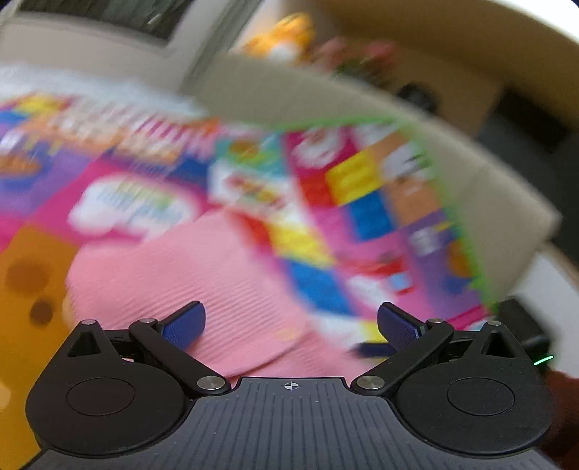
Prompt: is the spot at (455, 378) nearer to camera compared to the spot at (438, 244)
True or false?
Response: true

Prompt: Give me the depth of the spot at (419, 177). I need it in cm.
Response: roughly 47.8 cm

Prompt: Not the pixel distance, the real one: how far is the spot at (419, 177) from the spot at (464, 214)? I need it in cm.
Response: roughly 11.5 cm

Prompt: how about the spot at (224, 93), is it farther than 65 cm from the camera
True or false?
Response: true

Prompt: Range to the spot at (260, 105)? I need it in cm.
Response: roughly 80.0 cm

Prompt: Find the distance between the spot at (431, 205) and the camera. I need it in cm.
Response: roughly 45.9 cm

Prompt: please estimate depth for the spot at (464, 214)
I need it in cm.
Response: roughly 42.4 cm

